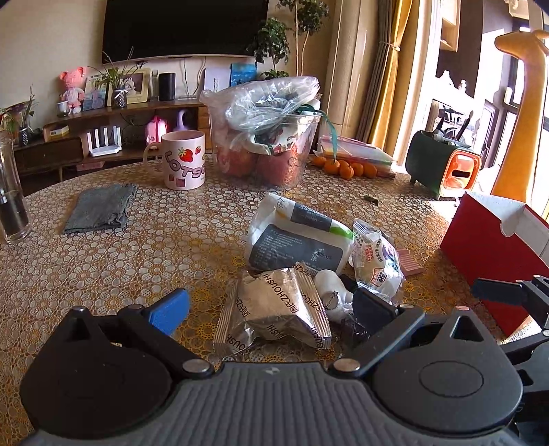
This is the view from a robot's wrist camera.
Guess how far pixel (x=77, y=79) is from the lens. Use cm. Estimated at 125.7 cm.
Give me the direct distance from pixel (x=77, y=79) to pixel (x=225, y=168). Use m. 1.882 m or so.
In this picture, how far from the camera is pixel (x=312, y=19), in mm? Depth: 1324 mm.
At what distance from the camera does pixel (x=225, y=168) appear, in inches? Roughly 18.4 in.
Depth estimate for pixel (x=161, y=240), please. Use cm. The depth is 31.9 cm.
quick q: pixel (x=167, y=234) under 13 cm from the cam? no
